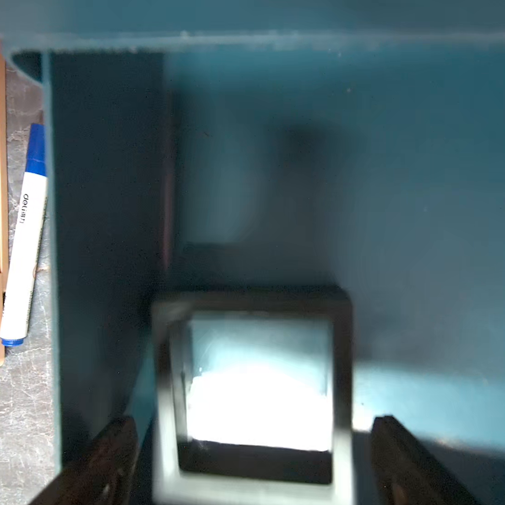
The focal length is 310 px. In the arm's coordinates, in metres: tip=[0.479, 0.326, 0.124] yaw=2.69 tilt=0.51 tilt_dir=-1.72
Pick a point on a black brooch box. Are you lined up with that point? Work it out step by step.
Black brooch box: pixel (252, 401)
Spot straight below the gripper: (262, 395)
Error right in the image ≈ -0.004 m
Error up in the image ≈ -0.002 m
Image right, in the arm's axes = (cos(yaw), sin(yaw)) = (cos(2.69), sin(2.69)) = (-0.900, 0.436)
Image up, in the arm's axes = (-sin(yaw), cos(yaw)) = (-0.436, -0.900)
Move = error right × image right + error up × image up = -0.004 × (-0.900, 0.436) + (-0.002) × (-0.436, -0.900) = (0.004, 0.000) m
Target = tip + move = (0.479, 0.326) + (0.004, 0.000) = (0.483, 0.326) m
Distance to move = √(0.004² + 0.000²) = 0.004 m
Lined up (within 0.02 m)? 0.004 < 0.02, so yes
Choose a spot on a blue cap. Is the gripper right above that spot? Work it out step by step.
Blue cap: pixel (36, 151)
Spot straight below the gripper: (262, 395)
Error right in the image ≈ -0.163 m
Error up in the image ≈ 0.122 m
Image right, in the arm's axes = (cos(yaw), sin(yaw)) = (cos(2.69), sin(2.69)) = (-0.900, 0.436)
Image up, in the arm's axes = (-sin(yaw), cos(yaw)) = (-0.436, -0.900)
Move = error right × image right + error up × image up = -0.163 × (-0.900, 0.436) + 0.122 × (-0.436, -0.900) = (0.094, -0.181) m
Target = tip + move = (0.479, 0.326) + (0.094, -0.181) = (0.573, 0.145) m
Distance to move = √(0.094² + (-0.181)²) = 0.204 m
Lined up (within 0.02 m)? 0.204 ≥ 0.02, so no
